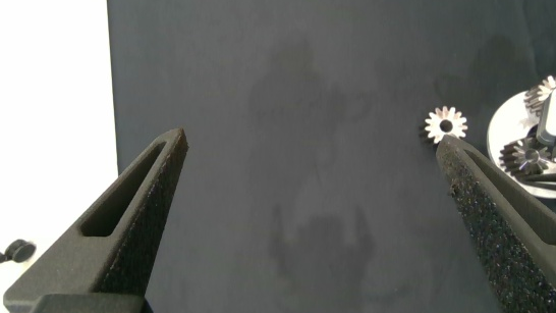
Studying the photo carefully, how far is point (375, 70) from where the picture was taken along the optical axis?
0.454 metres

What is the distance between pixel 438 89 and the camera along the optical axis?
439 millimetres

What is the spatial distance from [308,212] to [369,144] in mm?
123

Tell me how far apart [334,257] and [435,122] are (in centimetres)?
21.4

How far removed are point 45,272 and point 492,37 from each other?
1.758 feet

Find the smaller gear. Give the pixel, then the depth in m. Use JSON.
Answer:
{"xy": [446, 123], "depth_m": 0.410}

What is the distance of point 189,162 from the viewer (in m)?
0.473

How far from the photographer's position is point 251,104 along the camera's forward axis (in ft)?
1.545

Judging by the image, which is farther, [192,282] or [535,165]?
[192,282]

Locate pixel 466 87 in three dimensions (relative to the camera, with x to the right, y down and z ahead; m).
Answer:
(0.253, -0.093, 0.434)

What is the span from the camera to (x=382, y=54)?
1.494 feet

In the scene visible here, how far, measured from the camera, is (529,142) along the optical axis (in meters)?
0.380

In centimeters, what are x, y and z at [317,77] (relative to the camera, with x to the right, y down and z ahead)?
(5.6, -11.1, 46.3)

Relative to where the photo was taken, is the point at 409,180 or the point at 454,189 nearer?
the point at 454,189

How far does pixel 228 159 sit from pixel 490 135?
13.65 inches

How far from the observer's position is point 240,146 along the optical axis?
46.6cm

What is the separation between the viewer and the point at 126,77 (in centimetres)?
50.2

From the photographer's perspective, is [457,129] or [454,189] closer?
[454,189]
